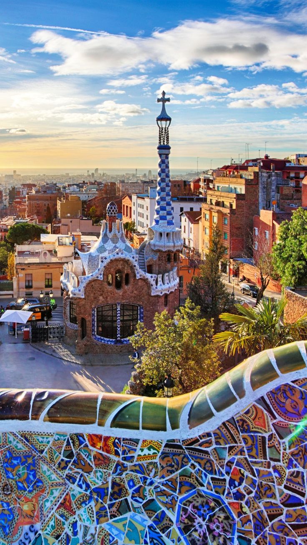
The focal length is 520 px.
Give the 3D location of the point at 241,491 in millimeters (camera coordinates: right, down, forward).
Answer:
(841, 2090, 4969)

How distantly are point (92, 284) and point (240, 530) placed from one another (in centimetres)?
1605

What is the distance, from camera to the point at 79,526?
17.2ft

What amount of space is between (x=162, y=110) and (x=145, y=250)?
5945 mm

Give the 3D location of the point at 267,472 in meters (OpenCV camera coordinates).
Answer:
(1.07, 1.88, 4.89)

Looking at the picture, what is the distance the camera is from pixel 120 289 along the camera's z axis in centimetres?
2088

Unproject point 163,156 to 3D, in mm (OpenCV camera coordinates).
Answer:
(436, -4971, 22219)

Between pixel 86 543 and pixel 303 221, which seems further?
pixel 303 221

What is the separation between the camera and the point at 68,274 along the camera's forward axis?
2208 cm

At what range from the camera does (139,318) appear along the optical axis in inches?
845

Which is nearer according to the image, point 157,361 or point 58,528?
point 58,528

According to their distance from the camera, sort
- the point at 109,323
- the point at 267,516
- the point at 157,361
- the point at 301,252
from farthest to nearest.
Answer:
1. the point at 301,252
2. the point at 109,323
3. the point at 157,361
4. the point at 267,516

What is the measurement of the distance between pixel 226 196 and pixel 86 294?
23855 millimetres

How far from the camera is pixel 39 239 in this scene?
5097 centimetres

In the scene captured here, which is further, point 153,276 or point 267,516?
point 153,276

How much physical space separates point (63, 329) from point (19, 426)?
17.8 meters

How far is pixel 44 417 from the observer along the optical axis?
5.37 meters

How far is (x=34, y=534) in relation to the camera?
5285 millimetres

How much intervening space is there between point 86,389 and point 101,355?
3449 millimetres

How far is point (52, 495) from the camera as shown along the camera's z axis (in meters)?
5.30

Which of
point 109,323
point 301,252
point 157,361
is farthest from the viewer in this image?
point 301,252

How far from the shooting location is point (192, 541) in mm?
5078

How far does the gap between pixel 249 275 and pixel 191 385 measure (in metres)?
22.3
